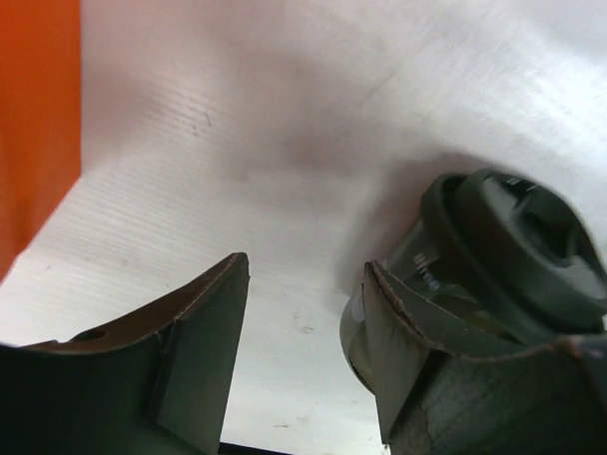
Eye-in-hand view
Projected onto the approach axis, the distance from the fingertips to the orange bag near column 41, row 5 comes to 4 centimetres.
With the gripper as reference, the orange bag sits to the left.
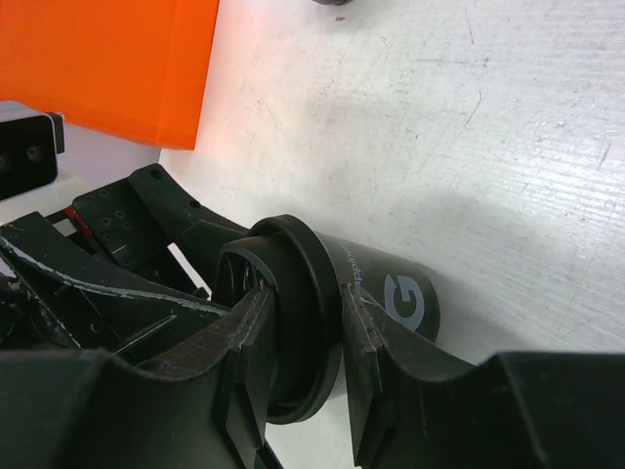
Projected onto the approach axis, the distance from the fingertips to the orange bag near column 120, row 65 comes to 36 centimetres.
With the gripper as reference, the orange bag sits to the left.
